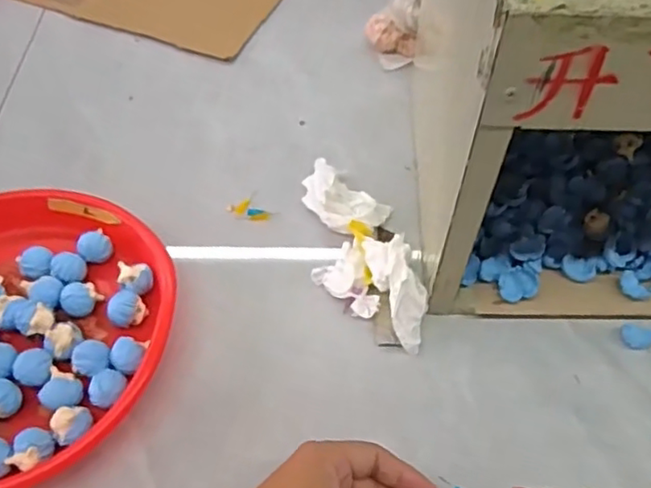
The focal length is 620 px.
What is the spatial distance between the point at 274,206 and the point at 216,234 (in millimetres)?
60

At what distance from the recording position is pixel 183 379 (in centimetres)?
47.7

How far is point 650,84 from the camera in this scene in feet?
1.03

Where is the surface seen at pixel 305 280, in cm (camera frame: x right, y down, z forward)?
(-1.6, 3.2, 52.1)

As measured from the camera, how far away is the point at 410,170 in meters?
0.60

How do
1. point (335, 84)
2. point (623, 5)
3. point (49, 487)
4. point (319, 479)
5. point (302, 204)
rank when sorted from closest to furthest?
1. point (623, 5)
2. point (319, 479)
3. point (49, 487)
4. point (302, 204)
5. point (335, 84)

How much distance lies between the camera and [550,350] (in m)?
0.49

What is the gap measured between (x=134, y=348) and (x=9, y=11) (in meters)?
0.49

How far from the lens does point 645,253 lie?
50.3cm

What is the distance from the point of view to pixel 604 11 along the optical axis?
11.16 inches

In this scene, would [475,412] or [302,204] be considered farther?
[302,204]

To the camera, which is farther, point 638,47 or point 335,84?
point 335,84

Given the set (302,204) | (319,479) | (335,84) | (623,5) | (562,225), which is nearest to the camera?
(623,5)

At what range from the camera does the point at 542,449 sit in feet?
1.45

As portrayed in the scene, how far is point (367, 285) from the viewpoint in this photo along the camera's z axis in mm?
505

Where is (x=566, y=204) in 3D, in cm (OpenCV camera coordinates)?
(21.1, -3.4, 53.5)

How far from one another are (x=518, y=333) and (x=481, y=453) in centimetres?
10.7

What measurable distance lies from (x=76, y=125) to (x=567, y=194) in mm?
484

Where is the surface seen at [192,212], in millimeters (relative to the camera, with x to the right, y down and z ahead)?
(-121, -28, 574)

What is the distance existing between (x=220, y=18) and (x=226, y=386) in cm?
45.0

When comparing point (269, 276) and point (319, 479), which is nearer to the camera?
point (319, 479)

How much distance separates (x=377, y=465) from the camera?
15.59 inches

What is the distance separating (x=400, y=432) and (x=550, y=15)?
0.30 meters
